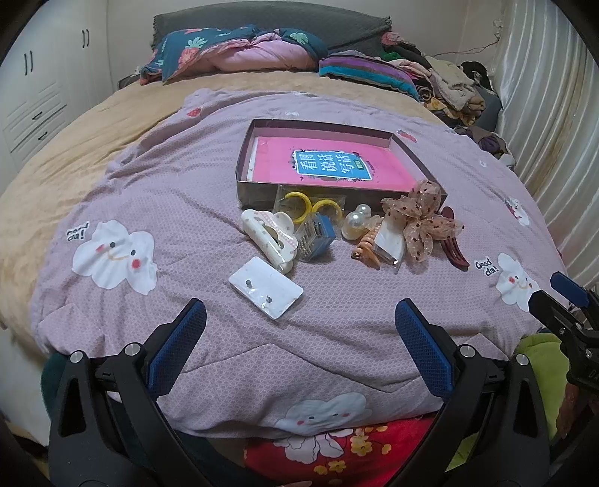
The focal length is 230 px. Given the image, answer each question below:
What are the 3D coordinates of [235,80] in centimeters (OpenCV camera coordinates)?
(-29.4, -73.6, 85.9)

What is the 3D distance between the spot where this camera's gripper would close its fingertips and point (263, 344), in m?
0.080

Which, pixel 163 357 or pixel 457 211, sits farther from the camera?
pixel 457 211

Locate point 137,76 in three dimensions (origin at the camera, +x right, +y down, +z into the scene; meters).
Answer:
(-1.570, -1.576, 1.391)

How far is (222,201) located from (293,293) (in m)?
0.158

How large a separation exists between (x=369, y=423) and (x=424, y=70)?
80.02 inches

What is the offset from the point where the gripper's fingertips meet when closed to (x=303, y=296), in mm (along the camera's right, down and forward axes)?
(4, 19, 82)

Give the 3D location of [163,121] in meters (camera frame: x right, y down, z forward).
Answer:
(-0.377, -0.325, 0.498)

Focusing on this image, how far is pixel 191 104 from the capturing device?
0.525 metres

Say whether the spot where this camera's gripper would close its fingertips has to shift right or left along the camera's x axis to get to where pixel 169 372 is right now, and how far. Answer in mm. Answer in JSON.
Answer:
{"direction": "left", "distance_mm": 48}

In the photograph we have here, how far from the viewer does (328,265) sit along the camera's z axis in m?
0.239

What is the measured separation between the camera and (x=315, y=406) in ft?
0.571

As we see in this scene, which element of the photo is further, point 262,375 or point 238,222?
point 238,222

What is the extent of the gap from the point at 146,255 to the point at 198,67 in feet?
4.179

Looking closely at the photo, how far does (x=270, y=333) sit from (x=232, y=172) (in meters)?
0.247

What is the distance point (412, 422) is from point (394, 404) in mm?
79

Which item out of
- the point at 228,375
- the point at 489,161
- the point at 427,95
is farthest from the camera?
the point at 427,95

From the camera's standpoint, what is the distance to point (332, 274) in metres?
0.232

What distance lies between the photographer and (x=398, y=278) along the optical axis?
23.5cm

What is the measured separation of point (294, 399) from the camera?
16.8 centimetres

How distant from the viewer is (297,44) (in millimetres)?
984

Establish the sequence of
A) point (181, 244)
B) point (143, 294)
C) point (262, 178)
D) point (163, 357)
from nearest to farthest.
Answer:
1. point (163, 357)
2. point (143, 294)
3. point (181, 244)
4. point (262, 178)

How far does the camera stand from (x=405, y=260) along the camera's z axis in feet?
0.827

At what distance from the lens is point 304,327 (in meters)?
0.190

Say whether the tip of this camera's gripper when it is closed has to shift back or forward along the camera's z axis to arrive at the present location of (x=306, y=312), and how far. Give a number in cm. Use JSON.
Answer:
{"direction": "forward", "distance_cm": 6.9}

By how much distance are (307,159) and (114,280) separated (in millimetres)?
336

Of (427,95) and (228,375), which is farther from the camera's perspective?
(427,95)
